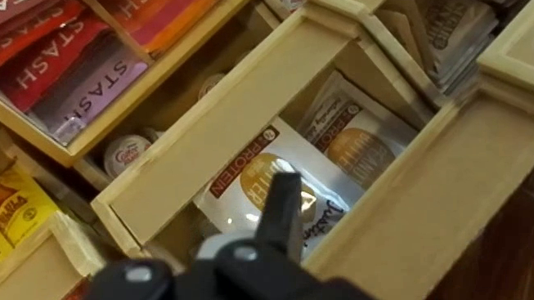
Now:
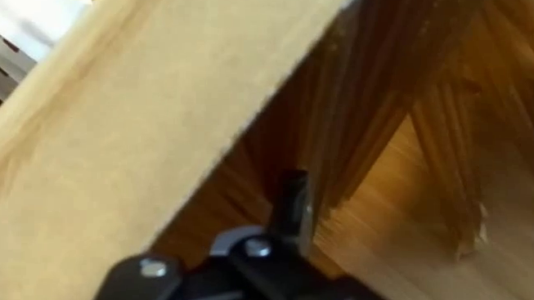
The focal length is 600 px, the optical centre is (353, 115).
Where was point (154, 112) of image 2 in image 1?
hidden
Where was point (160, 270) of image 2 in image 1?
on the gripper
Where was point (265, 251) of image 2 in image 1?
on the gripper
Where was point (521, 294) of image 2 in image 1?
out of view
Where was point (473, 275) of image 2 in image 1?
out of view
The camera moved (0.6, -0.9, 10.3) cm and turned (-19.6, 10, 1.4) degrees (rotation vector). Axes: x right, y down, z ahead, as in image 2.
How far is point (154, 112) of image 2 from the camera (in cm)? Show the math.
Same point in image 1: hidden, so can't triangulate
Estimated depth ≈ 12.4 cm
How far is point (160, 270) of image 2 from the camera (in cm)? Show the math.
Same point in image 1: it moves with the camera, so can't triangulate
Estimated depth ≈ 10.7 cm
